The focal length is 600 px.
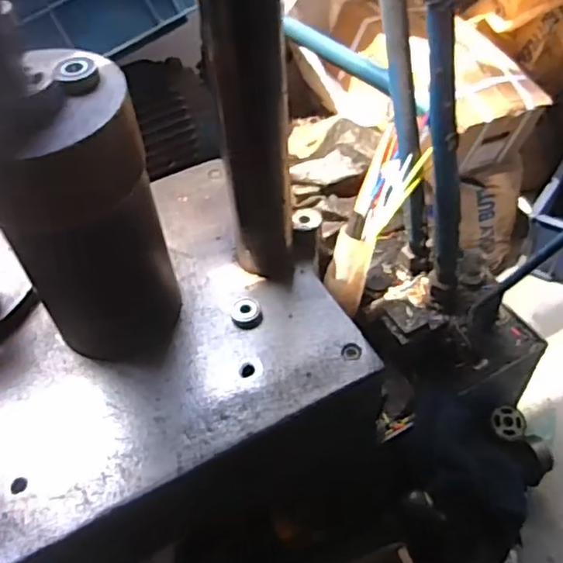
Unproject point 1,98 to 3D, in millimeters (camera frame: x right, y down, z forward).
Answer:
(-175, -114, 373)

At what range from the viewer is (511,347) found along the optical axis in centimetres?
79.0

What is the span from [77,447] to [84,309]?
0.125m

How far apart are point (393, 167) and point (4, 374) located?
18.00 inches

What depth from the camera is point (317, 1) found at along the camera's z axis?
112.2 centimetres

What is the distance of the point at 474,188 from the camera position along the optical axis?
1085 mm

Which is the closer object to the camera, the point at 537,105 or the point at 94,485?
the point at 94,485

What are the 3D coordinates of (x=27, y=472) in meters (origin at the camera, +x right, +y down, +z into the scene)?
(-0.224, 0.169, 0.525)

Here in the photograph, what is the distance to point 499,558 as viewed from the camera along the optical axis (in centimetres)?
84.9

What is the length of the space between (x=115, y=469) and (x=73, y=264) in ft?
0.601

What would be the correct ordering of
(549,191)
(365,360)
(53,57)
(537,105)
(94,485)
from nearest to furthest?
1. (53,57)
2. (94,485)
3. (365,360)
4. (537,105)
5. (549,191)

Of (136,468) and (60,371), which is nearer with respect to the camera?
(136,468)

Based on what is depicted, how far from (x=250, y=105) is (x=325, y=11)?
72.8 cm

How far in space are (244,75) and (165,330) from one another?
265 millimetres

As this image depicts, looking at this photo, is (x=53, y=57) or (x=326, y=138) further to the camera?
(x=326, y=138)

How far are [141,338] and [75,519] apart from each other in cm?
17.4

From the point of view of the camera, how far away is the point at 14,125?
1.257 ft

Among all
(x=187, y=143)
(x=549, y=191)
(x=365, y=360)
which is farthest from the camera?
(x=549, y=191)

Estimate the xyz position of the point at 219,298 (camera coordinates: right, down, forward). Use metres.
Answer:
(-0.067, 0.018, 0.640)

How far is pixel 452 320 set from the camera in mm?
716

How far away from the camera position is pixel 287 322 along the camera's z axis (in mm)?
611

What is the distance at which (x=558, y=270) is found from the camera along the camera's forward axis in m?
1.127

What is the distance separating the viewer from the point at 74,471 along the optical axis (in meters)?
0.524
